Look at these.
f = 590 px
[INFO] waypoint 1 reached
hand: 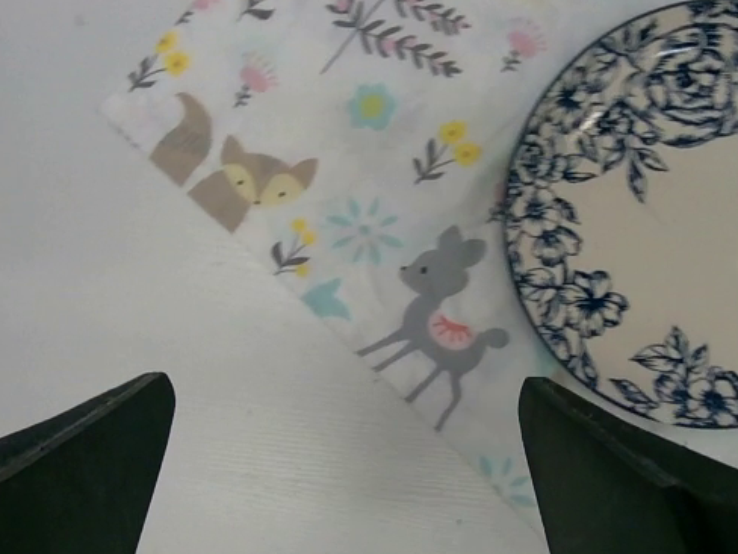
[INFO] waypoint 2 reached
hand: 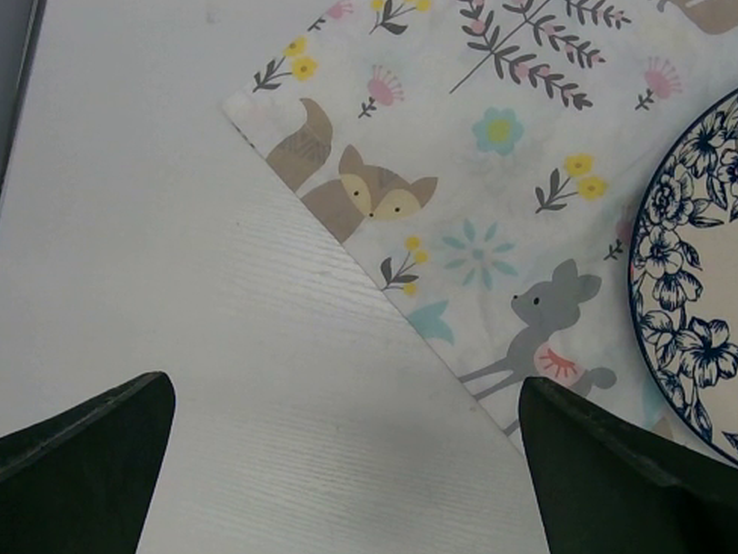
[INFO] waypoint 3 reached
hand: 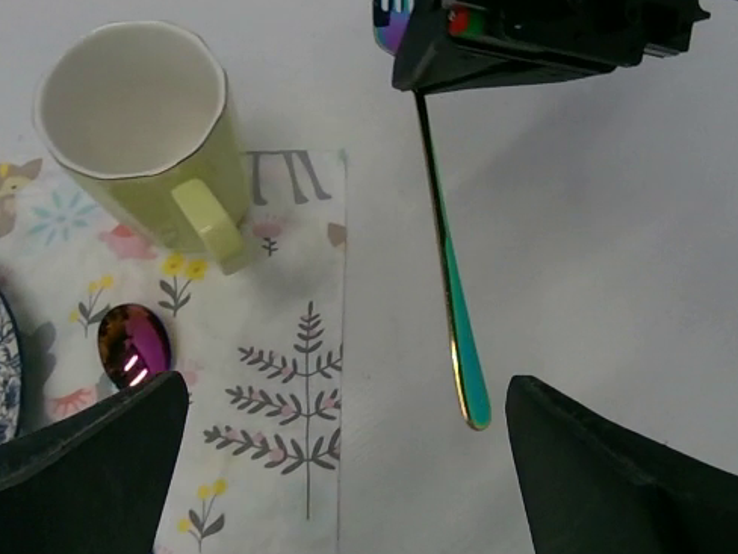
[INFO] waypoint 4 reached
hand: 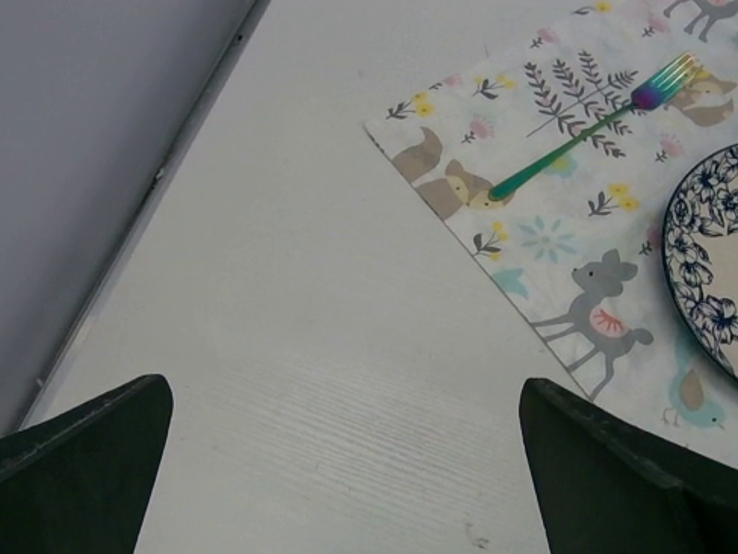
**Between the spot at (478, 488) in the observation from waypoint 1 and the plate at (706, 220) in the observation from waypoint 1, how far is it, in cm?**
Just about 18.8 cm.

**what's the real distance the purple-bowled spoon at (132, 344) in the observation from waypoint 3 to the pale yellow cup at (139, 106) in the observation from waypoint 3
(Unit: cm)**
roughly 12.0 cm

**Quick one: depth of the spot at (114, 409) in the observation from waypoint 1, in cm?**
Somewhere near 11.5 cm.

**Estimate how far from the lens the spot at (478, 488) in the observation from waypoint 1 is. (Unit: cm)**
Looks like 32.2 cm.

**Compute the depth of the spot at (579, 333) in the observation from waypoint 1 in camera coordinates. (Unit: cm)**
The spot at (579, 333) in the observation from waypoint 1 sits about 31.0 cm away.

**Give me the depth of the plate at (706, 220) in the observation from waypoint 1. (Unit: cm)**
The camera is 31.2 cm from the plate at (706, 220) in the observation from waypoint 1.

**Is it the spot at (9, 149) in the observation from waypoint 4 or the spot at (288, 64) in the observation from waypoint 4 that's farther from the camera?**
The spot at (288, 64) in the observation from waypoint 4 is farther.

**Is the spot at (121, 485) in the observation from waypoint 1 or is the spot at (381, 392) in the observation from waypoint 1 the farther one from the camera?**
The spot at (381, 392) in the observation from waypoint 1.

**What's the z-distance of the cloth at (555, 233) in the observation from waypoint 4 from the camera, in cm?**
Approximately 42.9 cm.

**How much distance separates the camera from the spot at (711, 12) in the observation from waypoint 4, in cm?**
The camera is 52.6 cm from the spot at (711, 12) in the observation from waypoint 4.

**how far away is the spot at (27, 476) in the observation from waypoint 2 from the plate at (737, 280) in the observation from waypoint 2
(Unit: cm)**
About 32.7 cm apart.

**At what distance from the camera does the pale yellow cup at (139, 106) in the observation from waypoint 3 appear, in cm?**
Around 29.5 cm.

